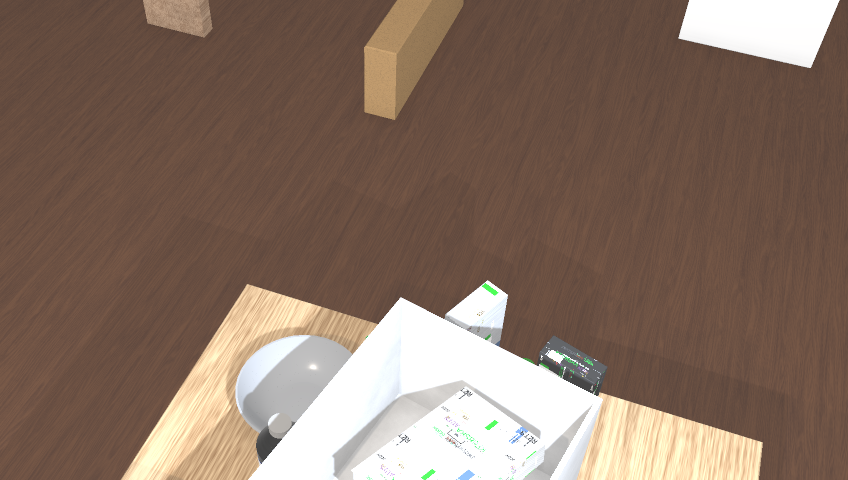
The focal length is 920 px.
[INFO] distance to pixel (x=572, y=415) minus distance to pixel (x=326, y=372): -0.22 m
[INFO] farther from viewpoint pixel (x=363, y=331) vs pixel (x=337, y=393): pixel (x=363, y=331)
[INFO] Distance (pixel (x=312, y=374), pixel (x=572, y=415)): 0.43 m
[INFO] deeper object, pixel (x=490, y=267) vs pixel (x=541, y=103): pixel (x=541, y=103)
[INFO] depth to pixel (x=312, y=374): 1.41 m
